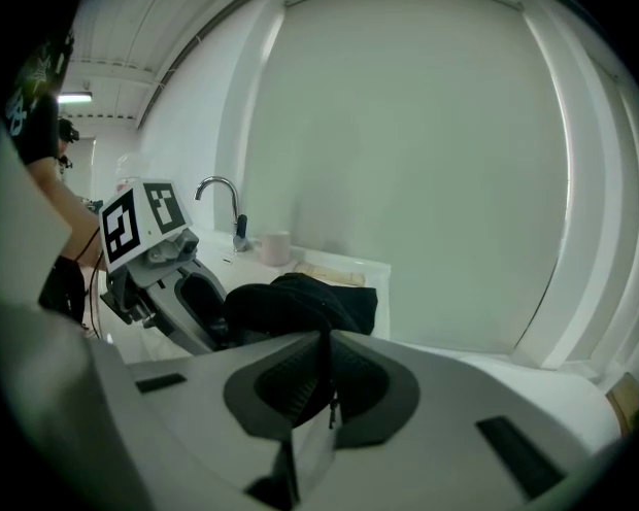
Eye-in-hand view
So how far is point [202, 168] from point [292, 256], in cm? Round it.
67 cm
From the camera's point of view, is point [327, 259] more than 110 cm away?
no
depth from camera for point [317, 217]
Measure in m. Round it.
0.61 m
